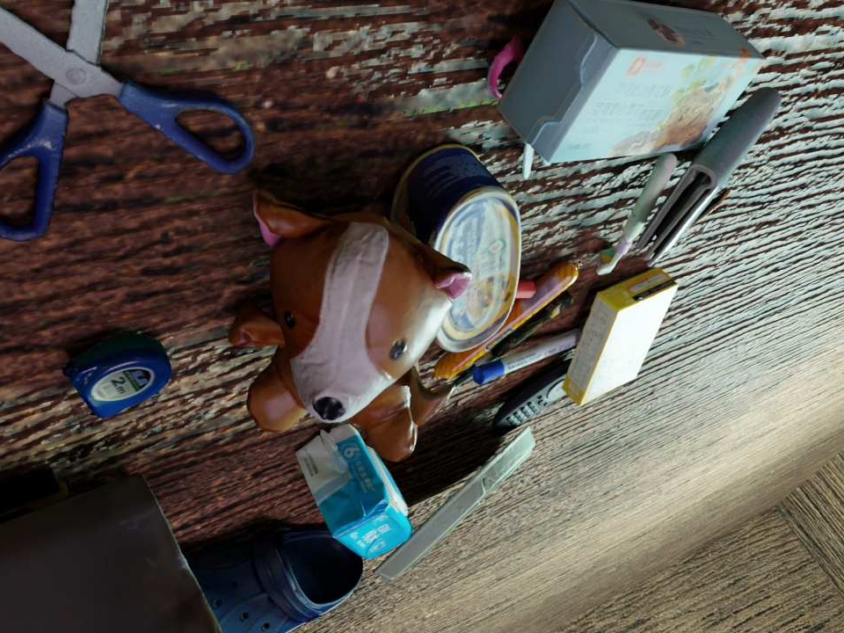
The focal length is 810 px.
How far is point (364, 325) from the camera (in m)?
0.413
